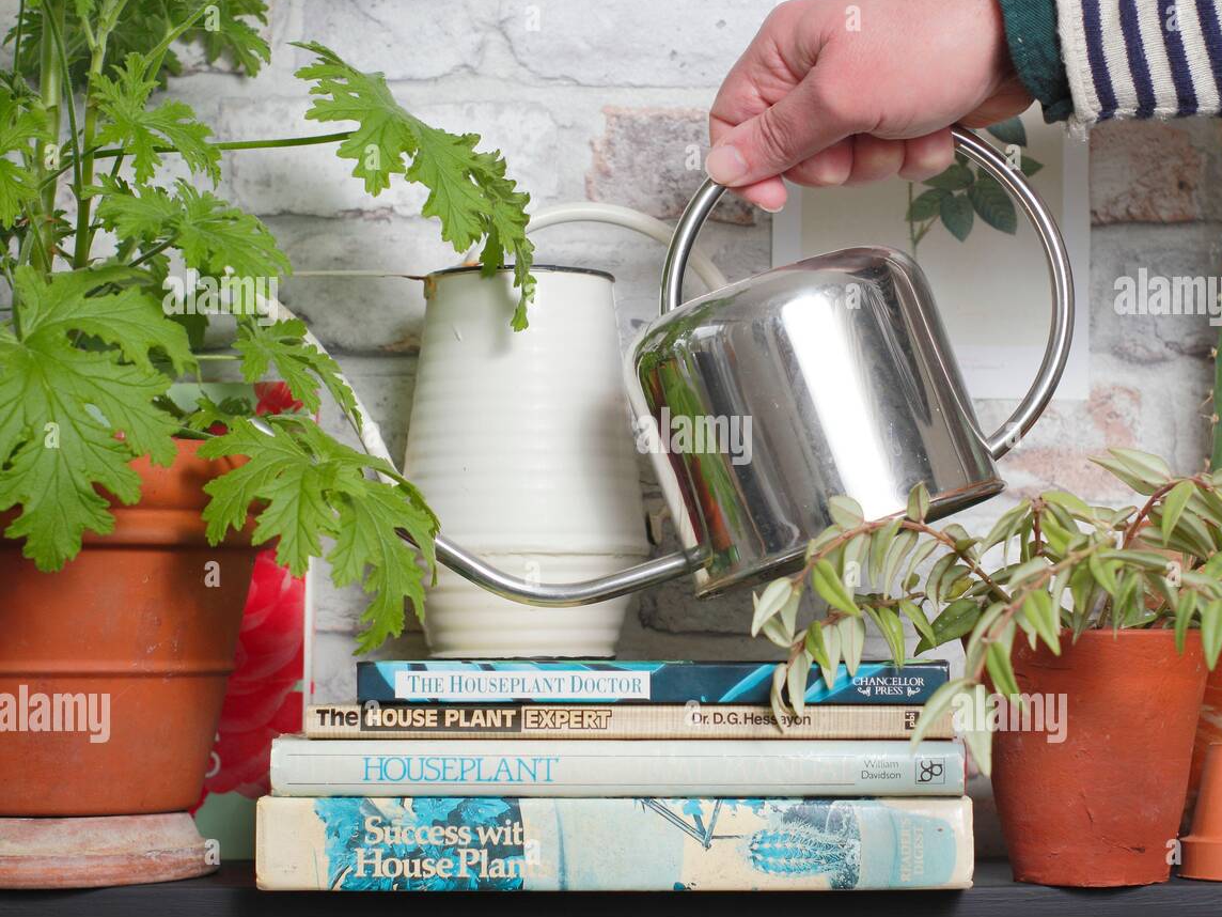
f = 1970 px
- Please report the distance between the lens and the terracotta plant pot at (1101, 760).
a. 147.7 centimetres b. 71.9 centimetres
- b
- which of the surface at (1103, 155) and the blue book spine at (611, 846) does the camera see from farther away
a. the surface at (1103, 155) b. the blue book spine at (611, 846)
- a
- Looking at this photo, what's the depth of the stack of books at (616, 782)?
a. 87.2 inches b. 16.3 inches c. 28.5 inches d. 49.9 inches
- c
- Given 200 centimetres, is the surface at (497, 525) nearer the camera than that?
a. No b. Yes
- b
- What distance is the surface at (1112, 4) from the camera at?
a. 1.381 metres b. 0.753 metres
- b
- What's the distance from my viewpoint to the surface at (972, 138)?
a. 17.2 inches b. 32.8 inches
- b
